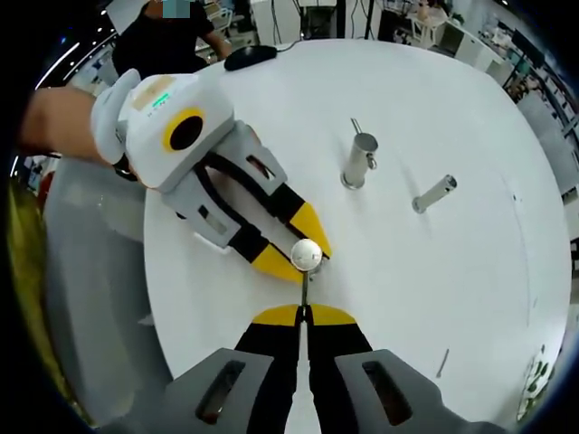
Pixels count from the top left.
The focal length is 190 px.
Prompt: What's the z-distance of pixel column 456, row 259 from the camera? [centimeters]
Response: About 16.0 cm from the camera.

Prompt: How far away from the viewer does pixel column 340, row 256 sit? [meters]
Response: 0.173 m.

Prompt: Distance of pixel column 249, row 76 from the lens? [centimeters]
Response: I'd say 26.5 cm.

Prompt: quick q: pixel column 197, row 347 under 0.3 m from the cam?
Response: Yes

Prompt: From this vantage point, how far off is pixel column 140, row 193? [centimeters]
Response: About 22.3 cm.

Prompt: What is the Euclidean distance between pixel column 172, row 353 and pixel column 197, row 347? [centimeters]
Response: Just about 4.8 cm.

